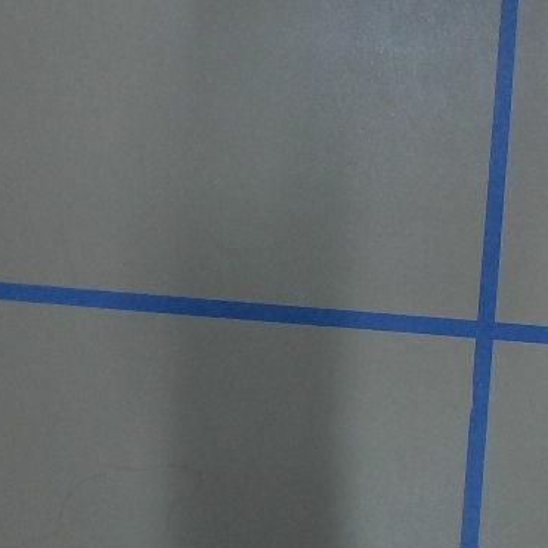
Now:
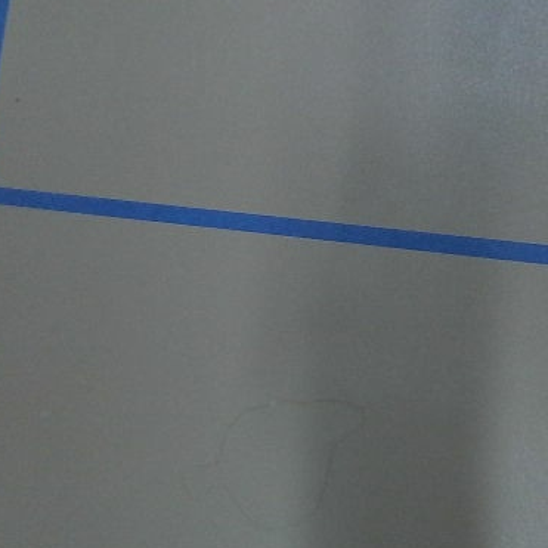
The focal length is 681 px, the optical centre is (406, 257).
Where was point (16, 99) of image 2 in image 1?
out of view
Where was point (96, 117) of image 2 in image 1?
out of view
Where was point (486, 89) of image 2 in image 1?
[310, 173]
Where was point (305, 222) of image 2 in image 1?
[142, 297]
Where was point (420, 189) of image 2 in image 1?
[251, 264]
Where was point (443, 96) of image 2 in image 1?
[272, 179]
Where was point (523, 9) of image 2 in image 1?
[342, 102]
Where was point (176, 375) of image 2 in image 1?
[14, 450]
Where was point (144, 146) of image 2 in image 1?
out of view
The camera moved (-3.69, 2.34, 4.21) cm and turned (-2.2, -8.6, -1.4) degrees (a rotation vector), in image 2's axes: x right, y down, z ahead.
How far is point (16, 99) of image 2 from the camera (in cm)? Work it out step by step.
Match in image 1: out of view, so can't triangulate
Estimated depth ≈ 39.4 cm
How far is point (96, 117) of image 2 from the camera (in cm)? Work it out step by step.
Match in image 1: out of view, so can't triangulate
Estimated depth ≈ 38.8 cm
